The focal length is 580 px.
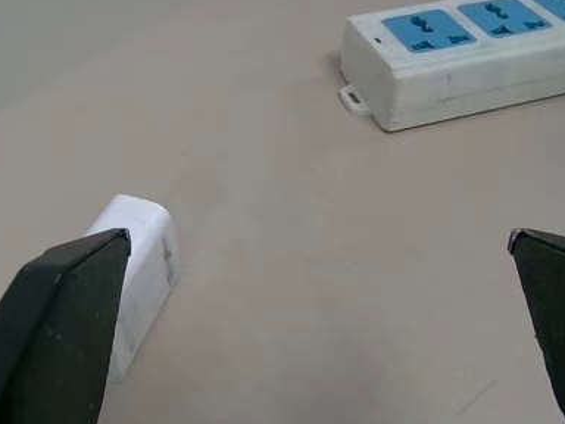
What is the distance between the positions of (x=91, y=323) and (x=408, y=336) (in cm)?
13.7

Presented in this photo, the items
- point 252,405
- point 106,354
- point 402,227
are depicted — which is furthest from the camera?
point 402,227

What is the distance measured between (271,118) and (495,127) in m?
0.105

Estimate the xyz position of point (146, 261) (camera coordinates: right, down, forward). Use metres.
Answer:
(-0.041, 0.015, 0.174)

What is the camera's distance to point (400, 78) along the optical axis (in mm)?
246

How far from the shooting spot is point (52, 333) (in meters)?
0.068

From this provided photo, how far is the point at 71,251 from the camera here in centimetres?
8.5

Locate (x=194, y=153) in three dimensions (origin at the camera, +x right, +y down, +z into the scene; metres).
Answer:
(-0.039, -0.026, 0.260)

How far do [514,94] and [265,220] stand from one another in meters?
0.137

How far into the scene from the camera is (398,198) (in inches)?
9.53

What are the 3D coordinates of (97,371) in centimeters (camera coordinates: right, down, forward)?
(-2.7, 2.3, 8.4)

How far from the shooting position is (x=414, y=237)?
0.228m

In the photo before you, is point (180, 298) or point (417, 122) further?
point (417, 122)

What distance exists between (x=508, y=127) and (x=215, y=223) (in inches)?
5.71

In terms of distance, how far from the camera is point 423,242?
0.226 m

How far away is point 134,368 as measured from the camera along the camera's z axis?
0.614 ft

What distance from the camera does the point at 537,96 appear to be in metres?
0.282

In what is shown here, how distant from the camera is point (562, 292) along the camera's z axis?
0.289 feet

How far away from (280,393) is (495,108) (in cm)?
17.6

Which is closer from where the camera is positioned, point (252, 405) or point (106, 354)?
point (106, 354)

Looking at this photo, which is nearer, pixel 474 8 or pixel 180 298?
pixel 180 298

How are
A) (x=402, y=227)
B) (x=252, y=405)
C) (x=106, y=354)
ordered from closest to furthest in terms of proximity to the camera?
(x=106, y=354), (x=252, y=405), (x=402, y=227)

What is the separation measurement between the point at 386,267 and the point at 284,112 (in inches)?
3.94
